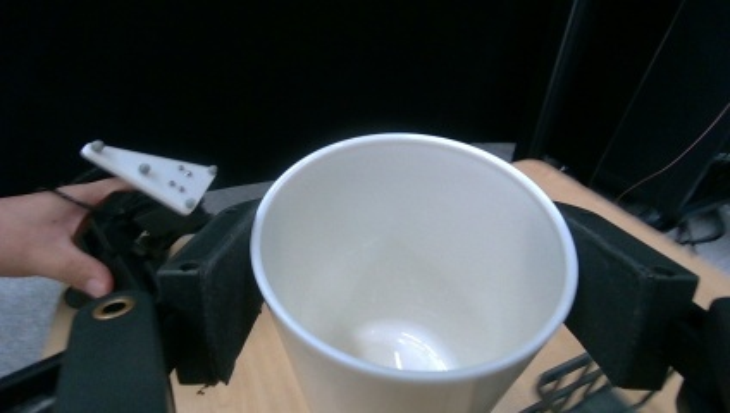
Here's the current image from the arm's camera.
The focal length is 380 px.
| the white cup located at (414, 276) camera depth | 14 centimeters |
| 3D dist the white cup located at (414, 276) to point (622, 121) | 132 centimeters |
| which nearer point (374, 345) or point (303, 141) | point (374, 345) |
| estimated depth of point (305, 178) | 10 centimeters |
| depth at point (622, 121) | 116 centimeters |
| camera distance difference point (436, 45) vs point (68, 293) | 81 centimeters |
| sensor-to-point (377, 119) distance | 117 centimeters |
